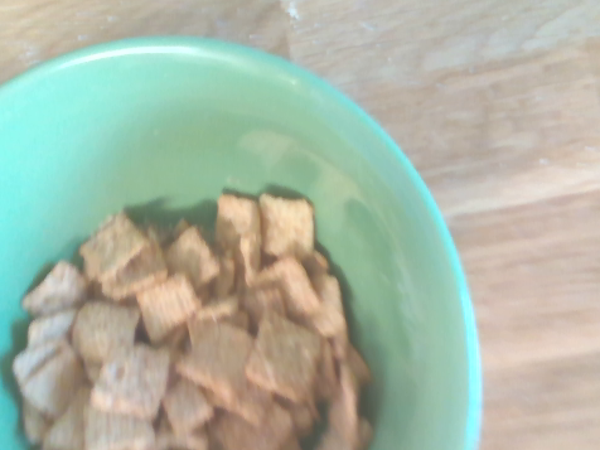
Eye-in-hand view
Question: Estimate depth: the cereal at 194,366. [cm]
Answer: 21.7 centimeters

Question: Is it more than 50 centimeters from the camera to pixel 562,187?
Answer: No

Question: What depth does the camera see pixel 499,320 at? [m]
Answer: 0.248 meters

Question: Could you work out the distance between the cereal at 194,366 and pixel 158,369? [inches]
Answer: 0.4 inches

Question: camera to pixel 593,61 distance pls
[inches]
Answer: 9.8 inches

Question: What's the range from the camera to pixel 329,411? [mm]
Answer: 224 millimeters

